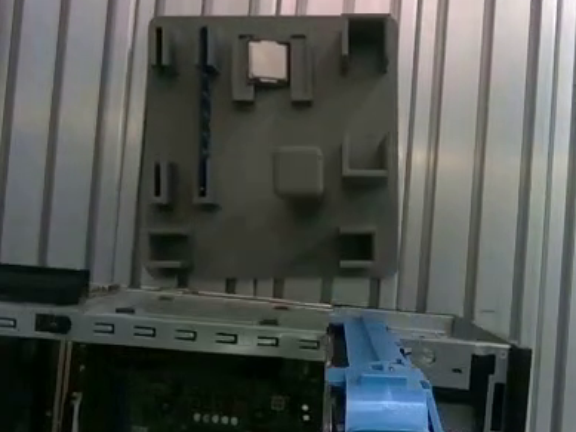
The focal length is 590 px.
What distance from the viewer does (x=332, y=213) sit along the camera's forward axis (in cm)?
48.1

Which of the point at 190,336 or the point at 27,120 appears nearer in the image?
the point at 190,336

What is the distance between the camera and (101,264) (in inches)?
19.79

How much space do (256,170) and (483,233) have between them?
7.69 inches

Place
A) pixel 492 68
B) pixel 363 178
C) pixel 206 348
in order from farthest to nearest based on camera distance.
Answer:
1. pixel 492 68
2. pixel 363 178
3. pixel 206 348

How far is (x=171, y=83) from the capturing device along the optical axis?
498 mm

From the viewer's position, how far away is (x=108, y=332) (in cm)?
32.0

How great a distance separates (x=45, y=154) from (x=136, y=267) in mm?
123

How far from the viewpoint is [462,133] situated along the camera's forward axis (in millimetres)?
488

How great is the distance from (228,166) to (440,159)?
176 mm

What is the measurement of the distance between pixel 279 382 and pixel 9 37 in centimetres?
36.8

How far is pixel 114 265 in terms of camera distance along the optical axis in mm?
502

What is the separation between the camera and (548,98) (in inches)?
19.12

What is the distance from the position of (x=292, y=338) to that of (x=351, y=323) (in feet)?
0.359

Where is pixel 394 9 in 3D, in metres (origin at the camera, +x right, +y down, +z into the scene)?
(0.092, -0.177, 0.502)

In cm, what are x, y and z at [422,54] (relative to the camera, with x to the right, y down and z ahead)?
(11.5, -13.8, 49.5)

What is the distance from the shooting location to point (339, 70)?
48.7 cm

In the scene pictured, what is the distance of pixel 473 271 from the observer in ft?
1.576

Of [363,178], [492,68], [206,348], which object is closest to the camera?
[206,348]

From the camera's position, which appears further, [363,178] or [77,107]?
[77,107]

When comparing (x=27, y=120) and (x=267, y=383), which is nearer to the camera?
(x=267, y=383)

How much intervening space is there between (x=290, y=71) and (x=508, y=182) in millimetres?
204

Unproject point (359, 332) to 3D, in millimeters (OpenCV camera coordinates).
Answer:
(24, 39, 195)
